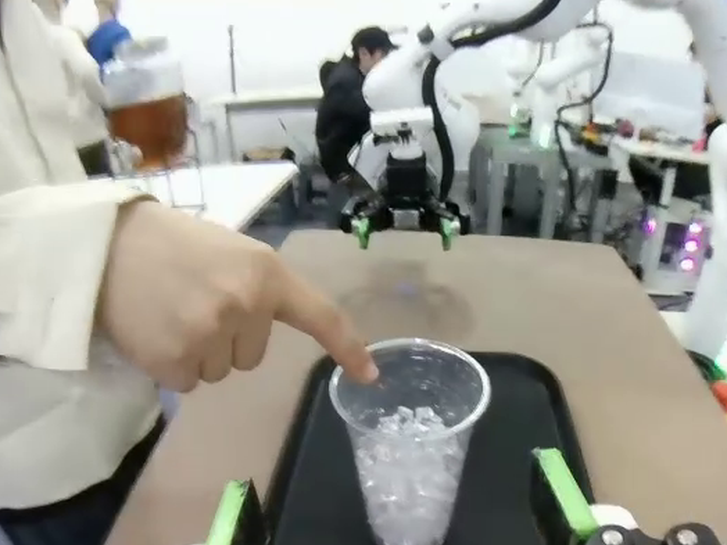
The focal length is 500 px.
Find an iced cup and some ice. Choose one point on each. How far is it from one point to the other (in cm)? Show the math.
Iced cup: pixel (411, 420), depth ≈ 33.7 cm
Ice: pixel (411, 465), depth ≈ 27.6 cm
Offset in the image plane ≈ 1.6 cm
Depth offset = 33.7 − 27.6 = 6.1 cm
Distance = √(offset in the image plane² + depth offset²) = √(1.6² + 6.1²) = 6.3 cm
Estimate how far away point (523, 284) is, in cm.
72.2
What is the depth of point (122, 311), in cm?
20.8
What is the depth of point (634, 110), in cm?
211.3
